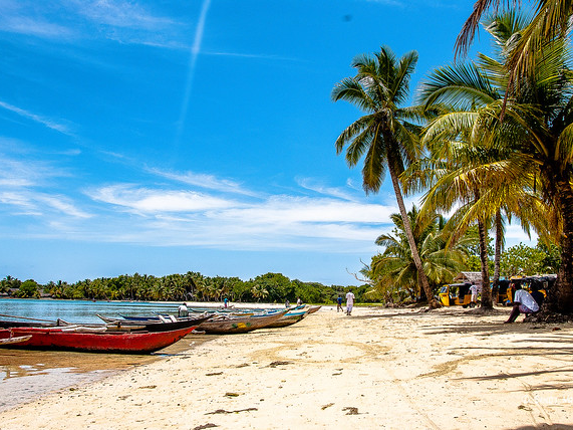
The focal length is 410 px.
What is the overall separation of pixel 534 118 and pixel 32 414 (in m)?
12.2

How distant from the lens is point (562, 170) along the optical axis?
10725mm

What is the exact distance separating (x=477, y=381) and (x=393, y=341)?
524 centimetres

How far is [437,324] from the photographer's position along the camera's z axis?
14.1 meters

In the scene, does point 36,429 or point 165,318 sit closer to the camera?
point 36,429

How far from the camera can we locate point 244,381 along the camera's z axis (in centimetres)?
641

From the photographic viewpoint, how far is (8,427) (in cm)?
502

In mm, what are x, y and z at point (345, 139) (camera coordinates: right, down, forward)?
(3233, -4125, 22383)

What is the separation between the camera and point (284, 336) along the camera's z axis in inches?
560

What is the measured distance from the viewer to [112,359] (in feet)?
35.5

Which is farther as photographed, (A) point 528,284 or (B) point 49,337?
(A) point 528,284

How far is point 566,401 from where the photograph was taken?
12.8 feet

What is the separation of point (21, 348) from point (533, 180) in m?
16.4

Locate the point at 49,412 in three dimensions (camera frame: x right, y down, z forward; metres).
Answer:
(-3.14, 2.62, 5.58)

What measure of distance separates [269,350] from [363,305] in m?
42.2

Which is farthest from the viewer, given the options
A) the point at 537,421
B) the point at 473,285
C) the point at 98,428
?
the point at 473,285

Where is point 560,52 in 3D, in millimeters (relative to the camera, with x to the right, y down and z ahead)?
(7153, -4231, 10566)

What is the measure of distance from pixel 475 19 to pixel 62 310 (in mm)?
67779

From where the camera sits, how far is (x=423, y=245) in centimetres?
2866

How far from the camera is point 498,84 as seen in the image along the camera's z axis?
1205 cm

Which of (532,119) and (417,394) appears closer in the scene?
(417,394)

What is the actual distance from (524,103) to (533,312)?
230 inches

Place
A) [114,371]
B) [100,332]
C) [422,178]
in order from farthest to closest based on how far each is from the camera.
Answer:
[422,178] → [100,332] → [114,371]
